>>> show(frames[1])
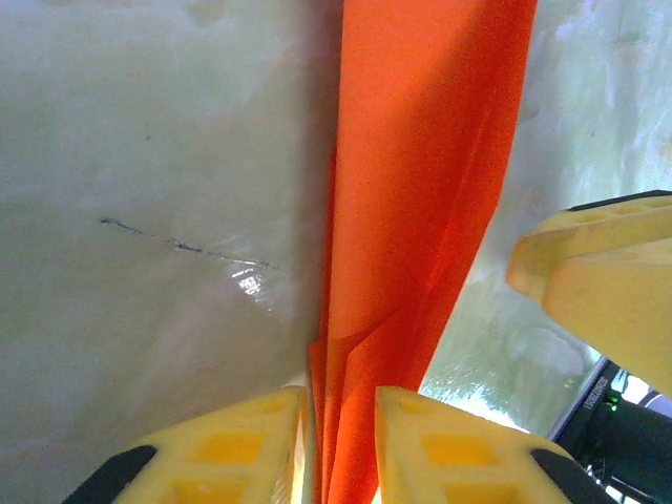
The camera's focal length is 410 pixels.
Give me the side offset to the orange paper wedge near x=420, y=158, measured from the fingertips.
The left/right gap between the gripper fingers and the orange paper wedge near x=420, y=158 measures 2.1cm to the right.
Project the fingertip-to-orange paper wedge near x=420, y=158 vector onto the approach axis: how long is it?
Along the tool axis, the orange paper wedge near x=420, y=158 sits beyond the tool tip by 4.1cm.
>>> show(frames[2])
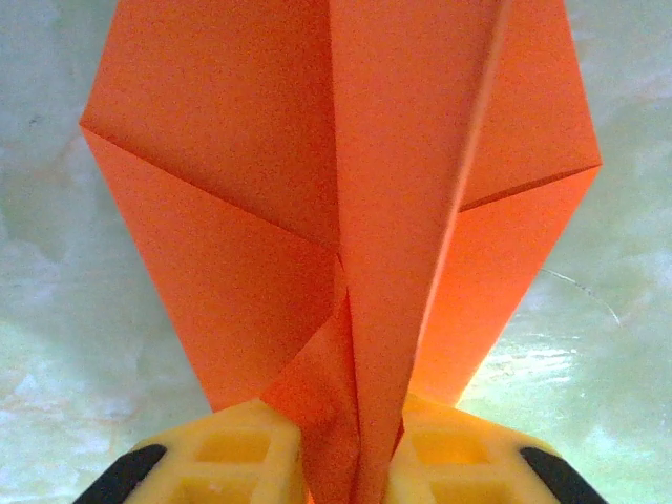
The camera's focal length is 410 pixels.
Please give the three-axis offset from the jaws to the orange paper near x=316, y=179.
To bring the fingertips to the orange paper near x=316, y=179, the gripper must move 0.5cm to the left, 4.6cm up and 0.6cm forward.
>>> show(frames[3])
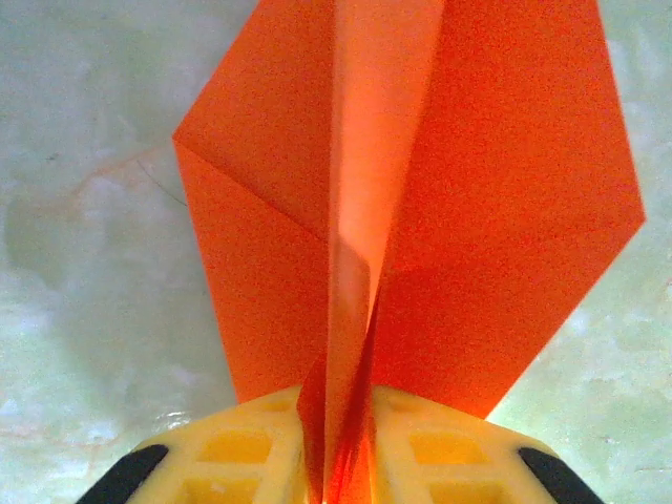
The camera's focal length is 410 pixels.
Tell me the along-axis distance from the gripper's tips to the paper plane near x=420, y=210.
Measured along the approach axis, the fingertips are short of the paper plane near x=420, y=210 by 2.6cm.
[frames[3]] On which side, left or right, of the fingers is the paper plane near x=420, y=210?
To bring the tool in line with the paper plane near x=420, y=210, nudge it right.
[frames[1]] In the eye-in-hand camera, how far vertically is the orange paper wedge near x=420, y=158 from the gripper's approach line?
Aligning the fingers with the orange paper wedge near x=420, y=158, as seen in the wrist camera, takes a vertical move of 4.0cm up.
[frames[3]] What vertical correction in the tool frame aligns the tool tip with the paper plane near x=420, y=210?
To bring the jaws onto the paper plane near x=420, y=210 vertically in the wrist view, the gripper should travel 3.1cm up.
